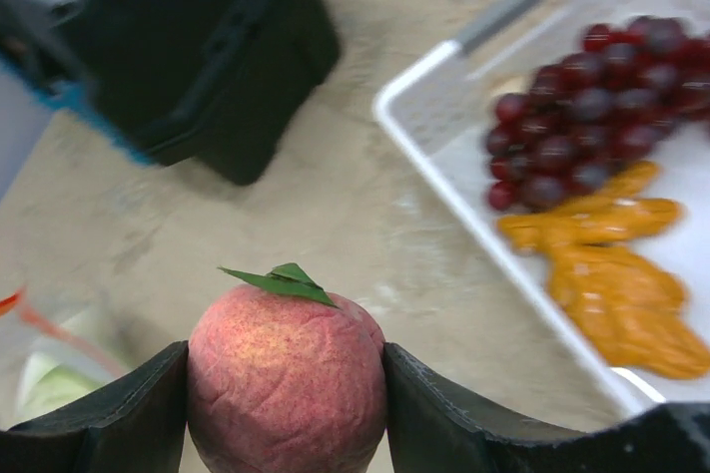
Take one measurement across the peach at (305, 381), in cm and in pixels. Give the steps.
Real size ≈ 5.3 cm
Edge pixels: (189, 381), (383, 381)
Size in pixels = 383 - 189 = 194 px
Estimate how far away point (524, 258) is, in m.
0.28
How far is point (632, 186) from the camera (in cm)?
25.4
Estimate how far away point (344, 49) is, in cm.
42.0
